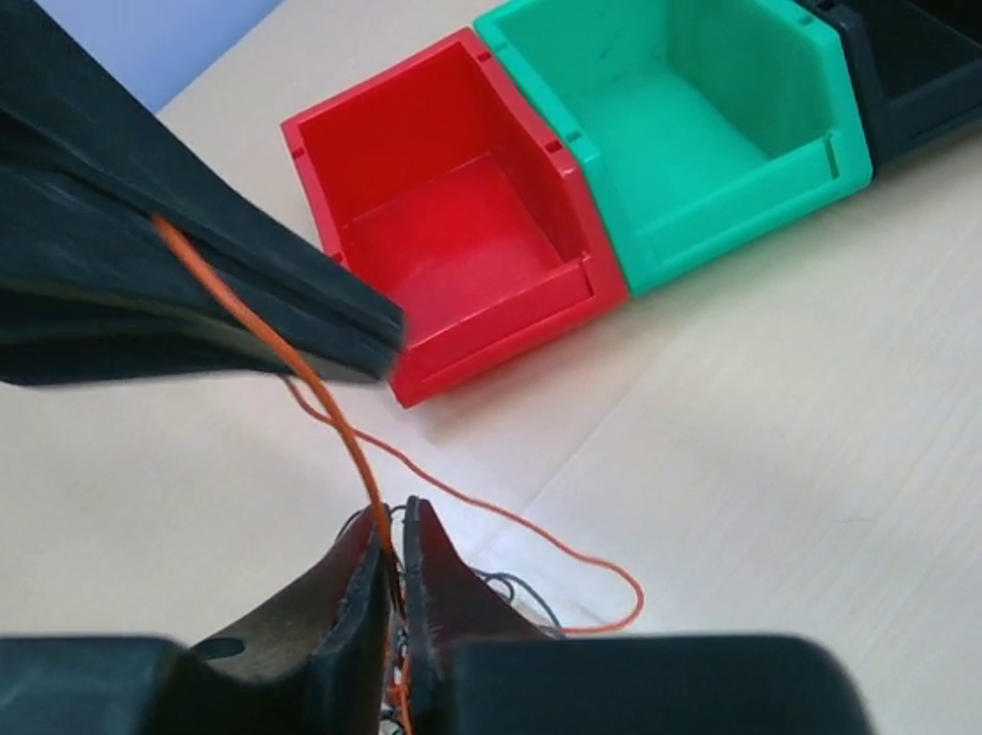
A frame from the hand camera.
Q: If the image were rotated 180 degrees, which side would the black bin @ (x=914, y=51) be on, left or right?
A: Left
Q: After a horizontal flip (left swapped with right), which half of the image would the part of the black bin @ (x=914, y=51) be in, right or left?
A: Left
